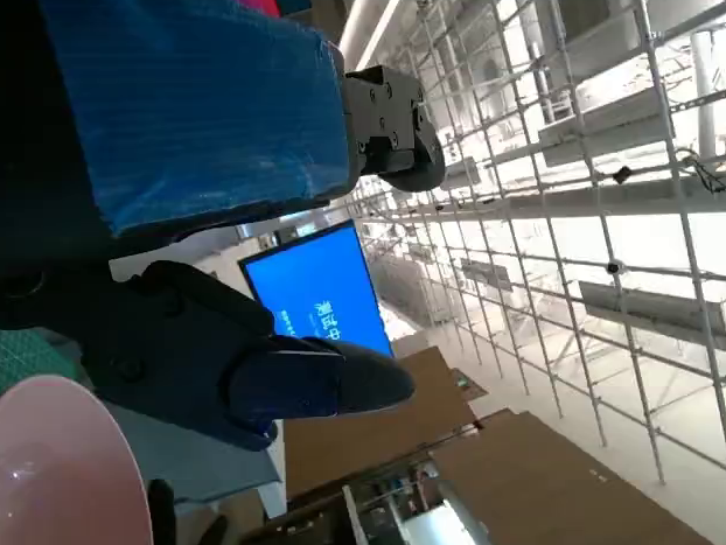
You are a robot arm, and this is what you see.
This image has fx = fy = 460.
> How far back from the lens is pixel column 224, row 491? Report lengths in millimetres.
1134
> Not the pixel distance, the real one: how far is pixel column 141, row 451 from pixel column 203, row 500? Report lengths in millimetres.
209
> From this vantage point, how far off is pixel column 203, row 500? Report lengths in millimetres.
1122
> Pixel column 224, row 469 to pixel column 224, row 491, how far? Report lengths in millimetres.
64
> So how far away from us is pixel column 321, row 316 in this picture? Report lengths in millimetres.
1481
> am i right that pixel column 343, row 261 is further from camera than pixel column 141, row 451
Yes.
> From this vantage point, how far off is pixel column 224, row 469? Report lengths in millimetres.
1120
